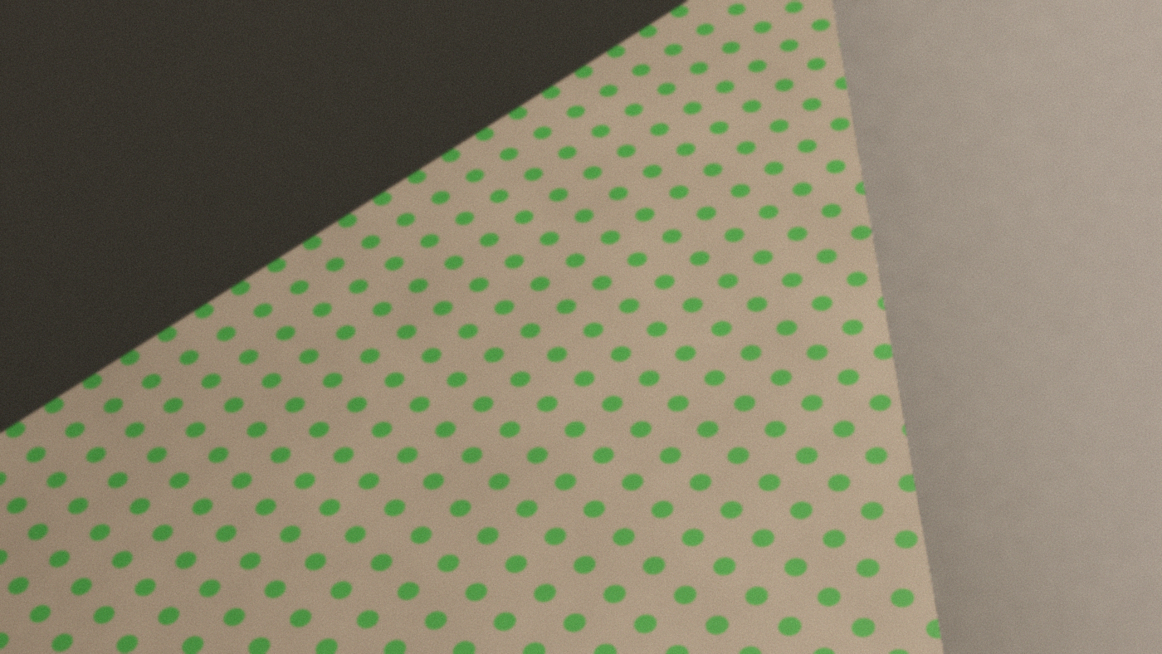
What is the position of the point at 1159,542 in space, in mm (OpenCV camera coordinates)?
(67, 25, 279)

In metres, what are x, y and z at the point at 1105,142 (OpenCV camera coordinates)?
(0.052, -0.018, 0.240)

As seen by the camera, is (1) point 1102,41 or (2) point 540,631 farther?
(2) point 540,631

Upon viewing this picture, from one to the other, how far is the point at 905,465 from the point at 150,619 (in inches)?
11.61

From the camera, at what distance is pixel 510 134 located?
1080 millimetres

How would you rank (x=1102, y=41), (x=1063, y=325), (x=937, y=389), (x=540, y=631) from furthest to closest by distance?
(x=540, y=631) → (x=937, y=389) → (x=1063, y=325) → (x=1102, y=41)

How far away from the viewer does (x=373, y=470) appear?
957 millimetres

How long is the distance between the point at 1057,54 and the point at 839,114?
0.824 meters

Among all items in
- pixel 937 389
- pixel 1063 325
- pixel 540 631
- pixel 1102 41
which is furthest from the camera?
pixel 540 631

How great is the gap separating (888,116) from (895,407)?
0.687 metres

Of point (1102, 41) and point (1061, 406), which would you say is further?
point (1061, 406)

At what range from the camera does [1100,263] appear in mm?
251

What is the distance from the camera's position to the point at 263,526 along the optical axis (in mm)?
947

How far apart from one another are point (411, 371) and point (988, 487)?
0.717m

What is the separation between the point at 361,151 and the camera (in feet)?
3.433

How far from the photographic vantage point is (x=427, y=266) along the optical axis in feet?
3.383

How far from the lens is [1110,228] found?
0.248 meters

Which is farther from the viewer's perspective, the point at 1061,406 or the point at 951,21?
the point at 1061,406

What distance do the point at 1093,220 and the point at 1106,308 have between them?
0.49 inches

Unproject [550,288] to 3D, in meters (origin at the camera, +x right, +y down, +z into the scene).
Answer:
(-0.013, -0.016, 1.010)

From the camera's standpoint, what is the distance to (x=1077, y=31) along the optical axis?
0.759 feet

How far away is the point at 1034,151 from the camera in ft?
0.795

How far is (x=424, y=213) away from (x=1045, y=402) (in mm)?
798
